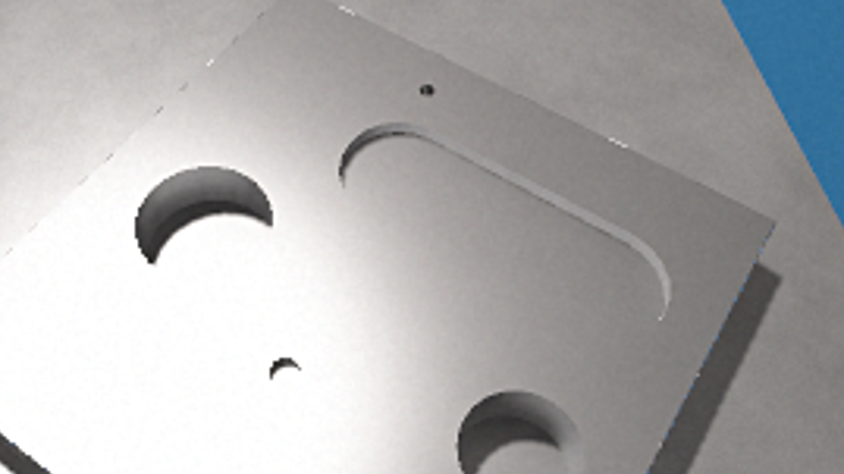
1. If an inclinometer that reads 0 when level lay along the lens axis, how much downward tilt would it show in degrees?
57
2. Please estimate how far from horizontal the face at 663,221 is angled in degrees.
0
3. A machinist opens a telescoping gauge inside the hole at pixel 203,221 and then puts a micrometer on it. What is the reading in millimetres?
44
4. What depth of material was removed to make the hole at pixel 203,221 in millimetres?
20
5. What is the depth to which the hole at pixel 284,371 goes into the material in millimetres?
5
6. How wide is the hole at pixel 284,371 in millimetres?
9
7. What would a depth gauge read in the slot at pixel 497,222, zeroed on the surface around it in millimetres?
5
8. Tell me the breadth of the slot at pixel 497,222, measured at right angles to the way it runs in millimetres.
42
